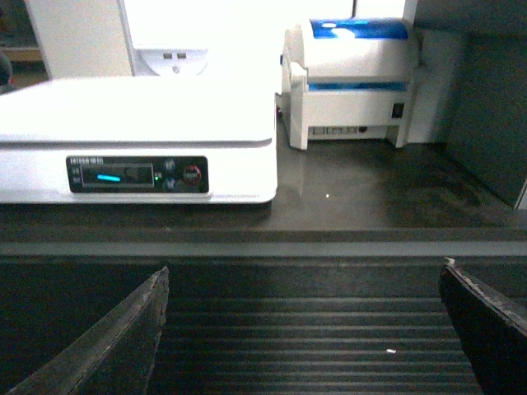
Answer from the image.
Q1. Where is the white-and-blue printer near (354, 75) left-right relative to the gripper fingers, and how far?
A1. right 9.8cm

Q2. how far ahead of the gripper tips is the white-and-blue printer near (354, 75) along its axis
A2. 38.9cm

